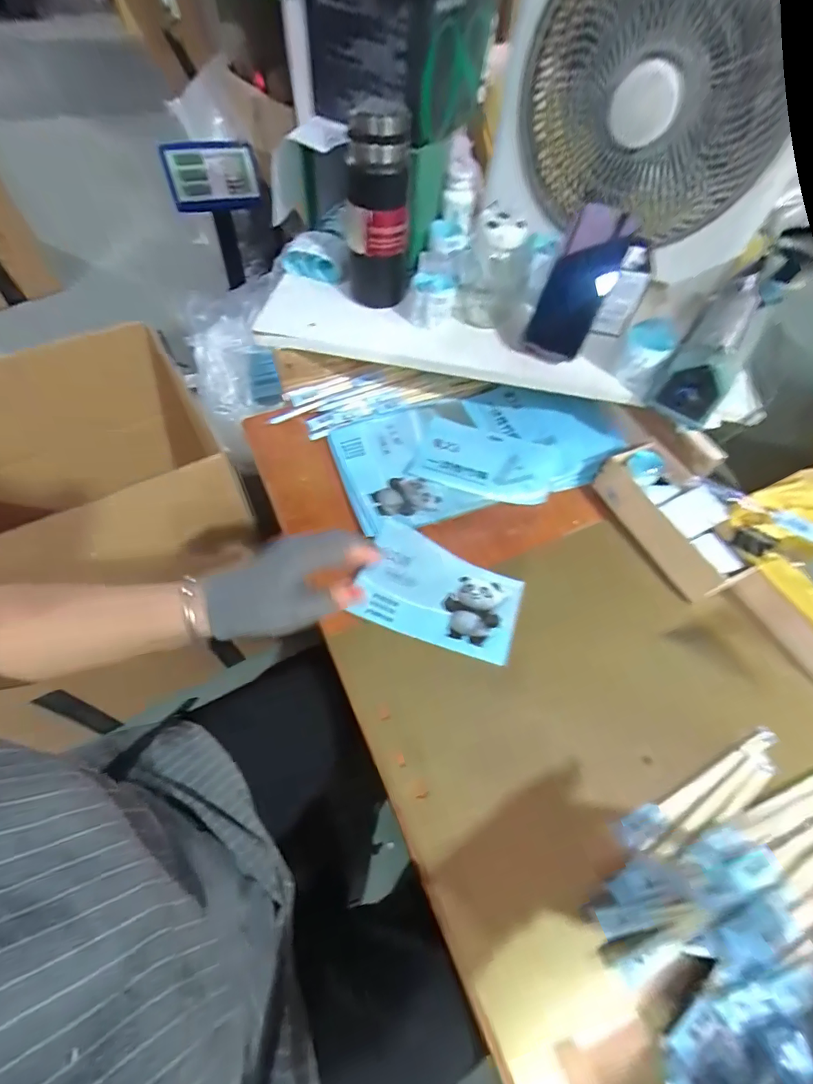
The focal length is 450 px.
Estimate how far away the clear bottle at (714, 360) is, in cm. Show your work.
Endpoints: (757, 273), (672, 418)
Real span ~ 22.2 cm
Span in pixels = sqrt((757 - 672)**2 + (418 - 273)**2) = 168 px
Distance = focal length * real span / span in pixels = 450 * 22.2 / 168 = 59.5 cm
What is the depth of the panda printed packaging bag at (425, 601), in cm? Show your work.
Endpoints: (360, 572), (514, 635)
Real span ~ 20.3 cm
Span in pixels = sqrt((514 - 360)**2 + (635 - 572)**2) = 166 px
Distance = focal length * real span / span in pixels = 450 * 20.3 / 166 = 55.0 cm
